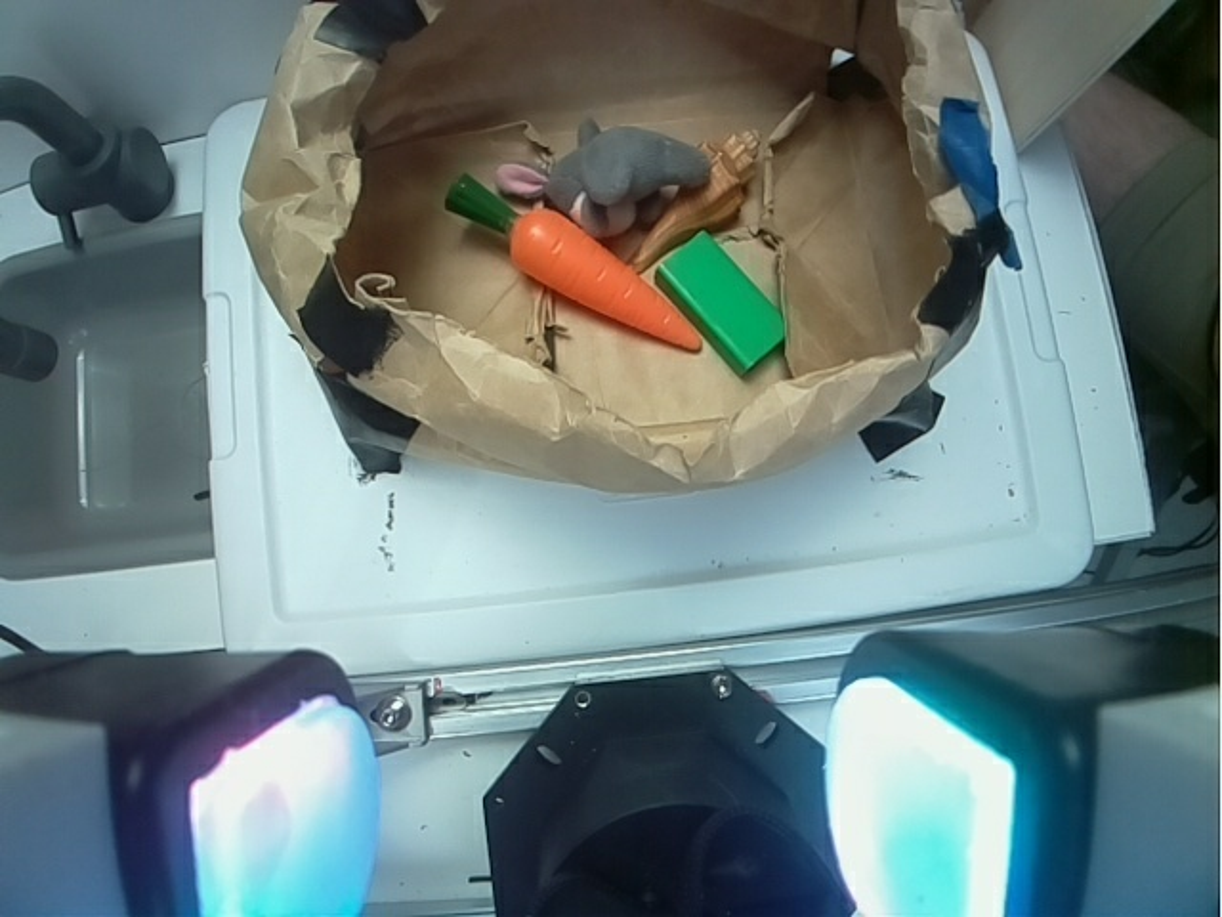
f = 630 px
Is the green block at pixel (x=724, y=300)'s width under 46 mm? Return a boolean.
True

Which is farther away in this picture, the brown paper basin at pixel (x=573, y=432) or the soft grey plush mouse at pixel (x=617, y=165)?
The soft grey plush mouse.

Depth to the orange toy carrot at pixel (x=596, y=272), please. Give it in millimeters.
Roughly 269 mm.

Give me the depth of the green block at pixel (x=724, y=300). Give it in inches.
Roughly 10.8 in.

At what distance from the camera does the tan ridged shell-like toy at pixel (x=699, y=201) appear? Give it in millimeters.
Roughly 276 mm.

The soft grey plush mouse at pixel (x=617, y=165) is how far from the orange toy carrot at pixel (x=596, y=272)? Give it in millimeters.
Roughly 44 mm.

